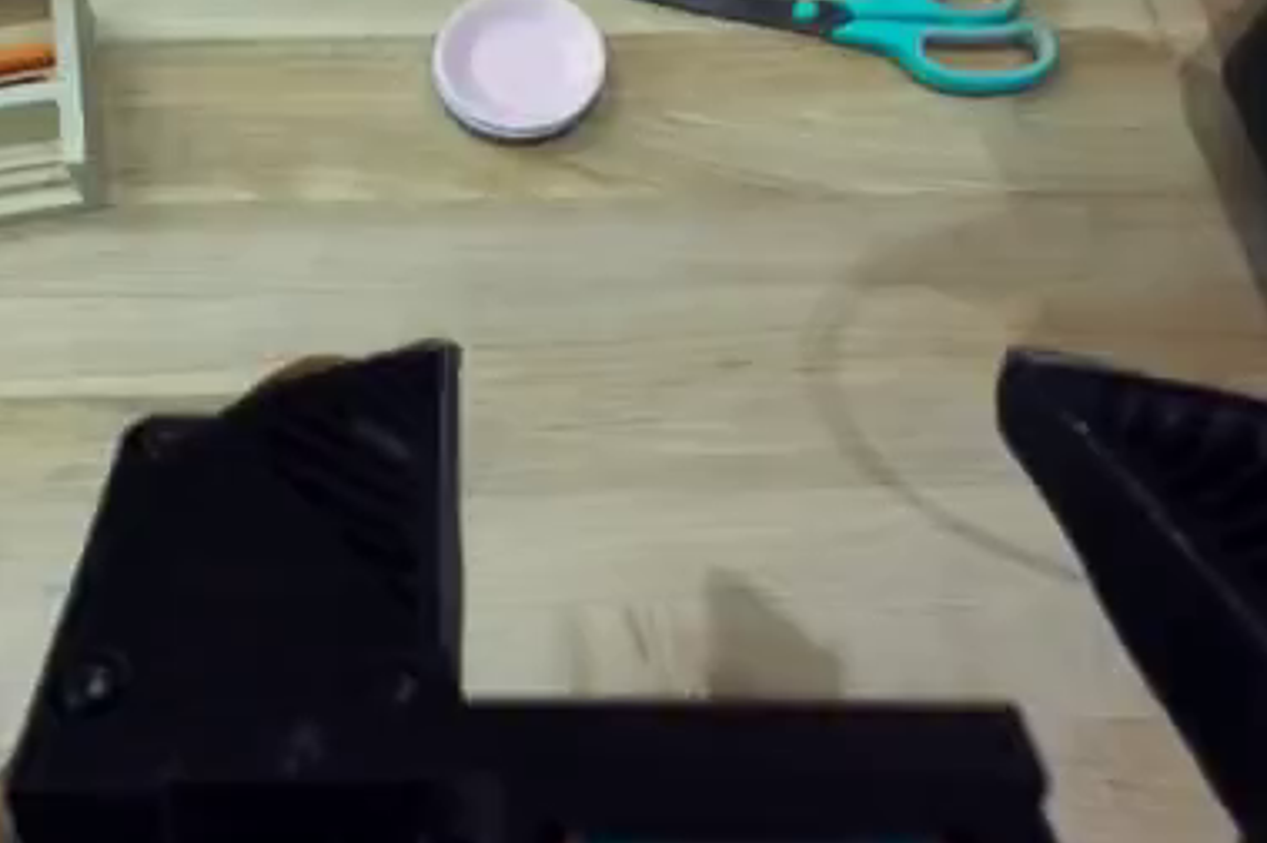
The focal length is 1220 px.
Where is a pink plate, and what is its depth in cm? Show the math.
Position in the image: (519, 45)
Edge pixels: (432, 63), (603, 63)
Size in the image = 603 − 432 = 171 px
Physical size ≈ 8.0 cm
Distance from the camera = focal length × physical size ÷ size in the image = 1220 × 8.0 ÷ 171 = 57.1 cm
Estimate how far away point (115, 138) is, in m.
0.572
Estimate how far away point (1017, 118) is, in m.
0.582
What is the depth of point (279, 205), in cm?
55.7
